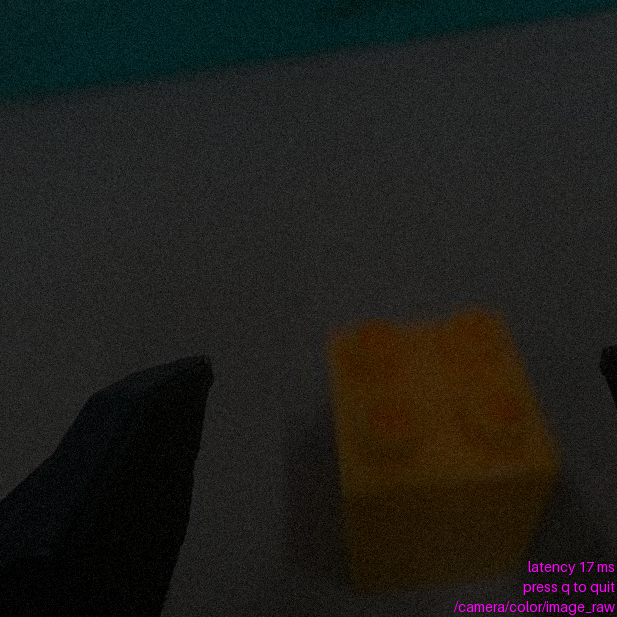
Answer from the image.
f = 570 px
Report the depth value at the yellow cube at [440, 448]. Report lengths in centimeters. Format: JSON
{"value_cm": 8.7}
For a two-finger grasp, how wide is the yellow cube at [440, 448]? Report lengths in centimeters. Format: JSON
{"value_cm": 3.4}
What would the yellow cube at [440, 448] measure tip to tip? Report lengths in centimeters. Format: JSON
{"value_cm": 4.7}
